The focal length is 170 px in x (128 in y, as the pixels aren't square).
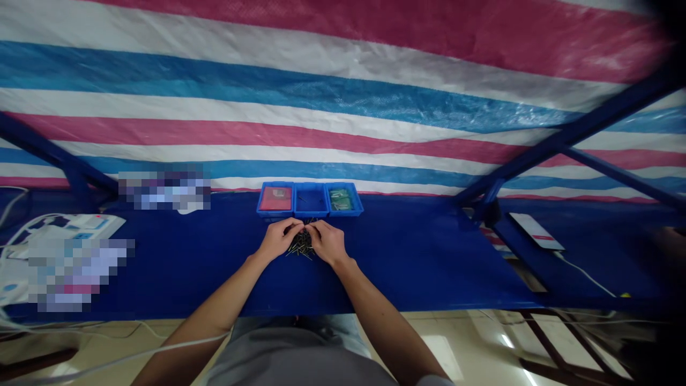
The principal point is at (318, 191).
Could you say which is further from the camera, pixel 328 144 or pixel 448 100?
pixel 328 144

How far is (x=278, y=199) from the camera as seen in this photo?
480 mm

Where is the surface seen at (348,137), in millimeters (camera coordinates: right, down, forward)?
(75, -177, 412)

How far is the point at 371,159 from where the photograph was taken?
488 millimetres

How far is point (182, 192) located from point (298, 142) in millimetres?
351

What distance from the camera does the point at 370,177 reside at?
1.800 feet

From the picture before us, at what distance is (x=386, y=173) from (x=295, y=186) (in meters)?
0.291

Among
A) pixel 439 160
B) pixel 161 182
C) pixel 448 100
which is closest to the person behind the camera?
pixel 448 100

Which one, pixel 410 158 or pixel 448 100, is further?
pixel 410 158

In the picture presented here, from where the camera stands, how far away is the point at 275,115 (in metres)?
0.373

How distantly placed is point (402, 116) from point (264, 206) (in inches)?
16.92

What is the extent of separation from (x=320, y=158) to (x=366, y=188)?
21.9 centimetres

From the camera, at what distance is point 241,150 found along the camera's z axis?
447 mm

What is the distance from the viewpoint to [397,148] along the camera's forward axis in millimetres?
446

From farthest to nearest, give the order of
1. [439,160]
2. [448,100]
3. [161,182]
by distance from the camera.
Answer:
1. [439,160]
2. [161,182]
3. [448,100]

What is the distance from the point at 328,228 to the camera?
371mm

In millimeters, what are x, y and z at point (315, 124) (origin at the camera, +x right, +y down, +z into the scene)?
(-6, -206, 383)

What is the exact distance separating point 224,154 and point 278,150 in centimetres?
14.3

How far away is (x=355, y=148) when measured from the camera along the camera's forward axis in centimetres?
45.5

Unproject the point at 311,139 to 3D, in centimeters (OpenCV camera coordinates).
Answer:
(-1.6, -18.1, 43.5)

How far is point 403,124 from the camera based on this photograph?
370mm

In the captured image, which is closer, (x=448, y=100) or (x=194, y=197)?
(x=448, y=100)

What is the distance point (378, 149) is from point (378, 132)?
69mm
